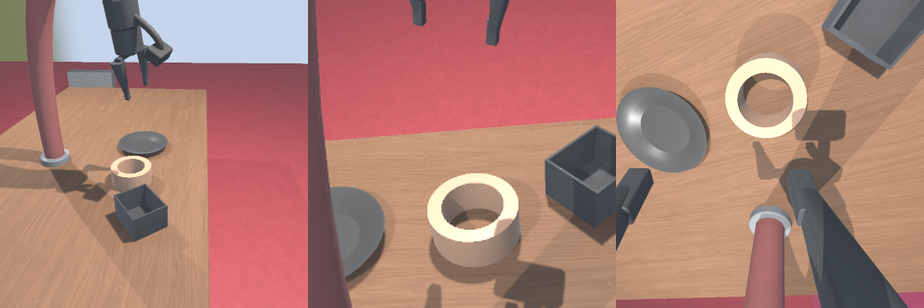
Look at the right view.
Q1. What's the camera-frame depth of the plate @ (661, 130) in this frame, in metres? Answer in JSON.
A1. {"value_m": 0.383}

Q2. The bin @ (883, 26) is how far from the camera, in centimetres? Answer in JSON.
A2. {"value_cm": 29.3}

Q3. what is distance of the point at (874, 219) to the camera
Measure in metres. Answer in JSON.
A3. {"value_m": 0.466}

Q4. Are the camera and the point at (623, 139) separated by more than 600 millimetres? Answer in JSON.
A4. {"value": false}

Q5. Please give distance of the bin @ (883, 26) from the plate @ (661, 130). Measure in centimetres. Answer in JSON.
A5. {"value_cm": 36.6}

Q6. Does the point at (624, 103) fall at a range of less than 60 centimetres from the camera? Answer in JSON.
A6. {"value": true}

